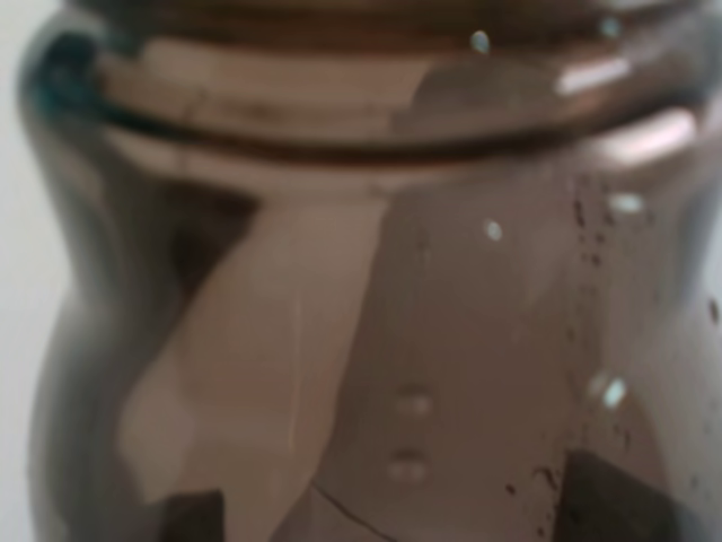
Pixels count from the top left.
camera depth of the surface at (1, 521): 23.9 cm.
